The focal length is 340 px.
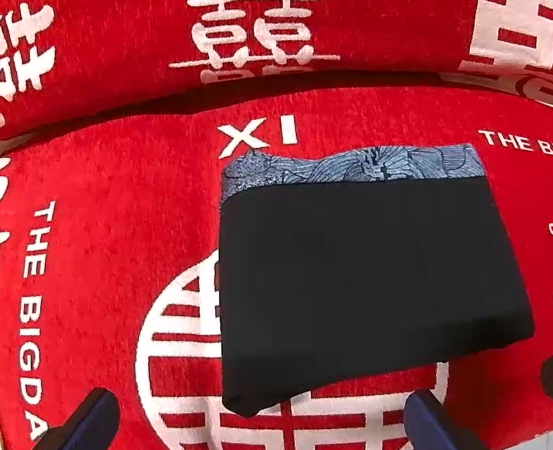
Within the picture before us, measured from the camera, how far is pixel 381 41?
38.2 centimetres

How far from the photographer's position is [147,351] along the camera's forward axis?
31.8cm

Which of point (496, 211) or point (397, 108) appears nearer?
point (496, 211)

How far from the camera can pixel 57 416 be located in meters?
0.28

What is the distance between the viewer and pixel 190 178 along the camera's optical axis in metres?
0.42

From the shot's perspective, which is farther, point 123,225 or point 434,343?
point 123,225

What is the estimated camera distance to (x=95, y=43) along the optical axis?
1.111ft

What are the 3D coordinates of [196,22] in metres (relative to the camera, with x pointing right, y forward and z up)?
(-0.089, 0.354, 0.247)

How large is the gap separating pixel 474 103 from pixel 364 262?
0.37 m

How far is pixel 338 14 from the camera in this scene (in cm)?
35.9

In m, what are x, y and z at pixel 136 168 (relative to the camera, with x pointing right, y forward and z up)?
(-0.176, 0.411, 0.077)

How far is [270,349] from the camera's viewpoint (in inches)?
9.64

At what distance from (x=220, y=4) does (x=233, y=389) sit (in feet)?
1.33

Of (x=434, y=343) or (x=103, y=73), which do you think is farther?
(x=103, y=73)

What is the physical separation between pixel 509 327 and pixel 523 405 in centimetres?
14.5

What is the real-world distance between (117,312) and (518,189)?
0.51 m

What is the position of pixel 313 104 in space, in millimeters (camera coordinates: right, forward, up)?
(50, 439, 162)

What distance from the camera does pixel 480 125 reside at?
0.42 meters

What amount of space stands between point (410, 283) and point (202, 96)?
377mm

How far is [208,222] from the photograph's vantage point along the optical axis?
399 millimetres

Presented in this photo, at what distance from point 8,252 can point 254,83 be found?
41.0cm
